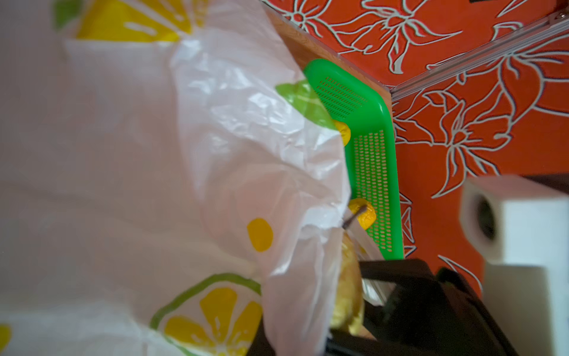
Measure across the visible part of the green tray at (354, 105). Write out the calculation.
Physical span ≈ 33.6 cm
Opposite edges: (336, 64), (402, 236)
Apparent span = √((402 − 336)² + (236 − 64)²) = 184 px
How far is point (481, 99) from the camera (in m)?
0.540
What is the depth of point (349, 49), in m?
0.533
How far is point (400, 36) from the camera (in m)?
0.498
